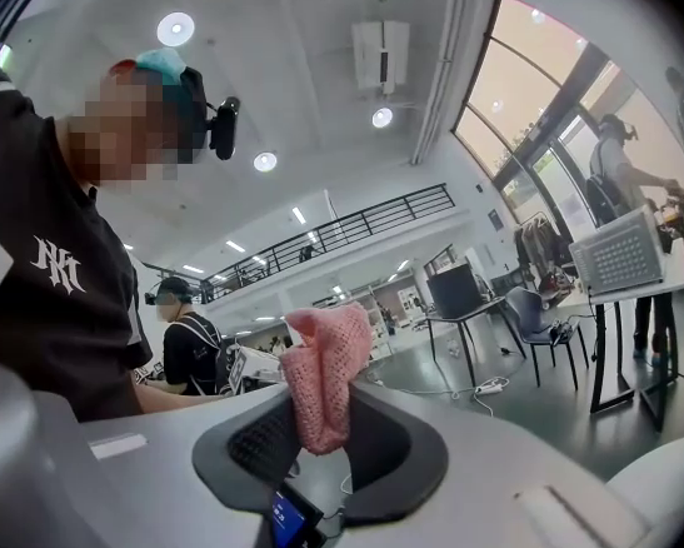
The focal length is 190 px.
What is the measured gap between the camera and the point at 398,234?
3.970 meters

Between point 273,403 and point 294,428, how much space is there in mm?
29

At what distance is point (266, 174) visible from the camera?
12.251 ft

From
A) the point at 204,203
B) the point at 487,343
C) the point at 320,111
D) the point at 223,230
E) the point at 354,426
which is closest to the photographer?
the point at 354,426

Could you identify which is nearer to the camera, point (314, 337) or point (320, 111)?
point (314, 337)

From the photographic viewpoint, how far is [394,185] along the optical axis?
4260 millimetres

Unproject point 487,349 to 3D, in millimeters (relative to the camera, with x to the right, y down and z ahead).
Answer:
(2064, 1015, 2233)

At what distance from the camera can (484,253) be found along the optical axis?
3697 millimetres

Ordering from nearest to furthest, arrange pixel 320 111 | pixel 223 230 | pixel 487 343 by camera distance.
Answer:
pixel 487 343, pixel 320 111, pixel 223 230

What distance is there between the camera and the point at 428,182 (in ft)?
13.662

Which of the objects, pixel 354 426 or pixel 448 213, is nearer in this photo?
pixel 354 426

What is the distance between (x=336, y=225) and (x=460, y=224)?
2765 millimetres

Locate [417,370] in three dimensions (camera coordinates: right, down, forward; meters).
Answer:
(1.187, 1.475, 2.656)

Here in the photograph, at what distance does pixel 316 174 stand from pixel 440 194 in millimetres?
2842

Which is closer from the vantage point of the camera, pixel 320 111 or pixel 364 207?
pixel 320 111

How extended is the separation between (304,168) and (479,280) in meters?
3.946

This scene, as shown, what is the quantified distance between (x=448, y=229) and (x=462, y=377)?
3.050 m

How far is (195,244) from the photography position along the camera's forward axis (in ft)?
13.272

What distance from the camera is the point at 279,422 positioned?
0.067 m

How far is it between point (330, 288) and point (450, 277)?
2.905 metres

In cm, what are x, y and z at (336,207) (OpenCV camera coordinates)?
(-10.3, -158.2, 439.2)

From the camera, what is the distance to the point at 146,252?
11.586ft

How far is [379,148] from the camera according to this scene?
4088mm
